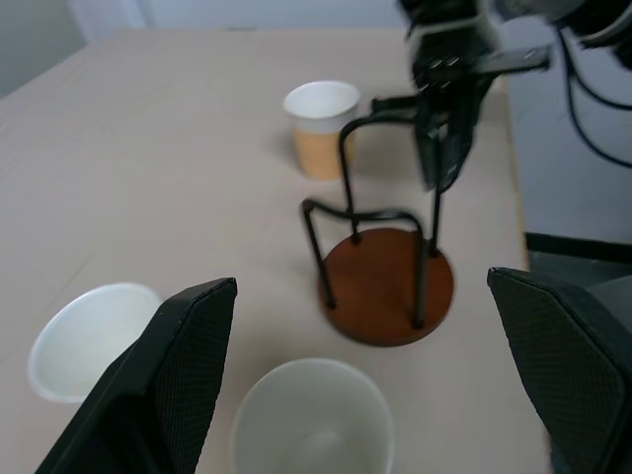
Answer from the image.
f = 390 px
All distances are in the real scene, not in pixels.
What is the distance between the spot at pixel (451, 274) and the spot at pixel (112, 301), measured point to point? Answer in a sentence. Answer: The straight-line distance between the spot at pixel (451, 274) and the spot at pixel (112, 301) is 9.3 inches.
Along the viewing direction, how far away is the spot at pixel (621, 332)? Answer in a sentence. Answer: The distance from the camera to the spot at pixel (621, 332) is 2.6 inches.
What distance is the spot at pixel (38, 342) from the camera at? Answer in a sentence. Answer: The z-distance from the camera to the spot at pixel (38, 342) is 8.5 inches.
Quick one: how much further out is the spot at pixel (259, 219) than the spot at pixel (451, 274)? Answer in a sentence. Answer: Compared with the spot at pixel (451, 274), the spot at pixel (259, 219) is farther from the lens by 2.5 inches.
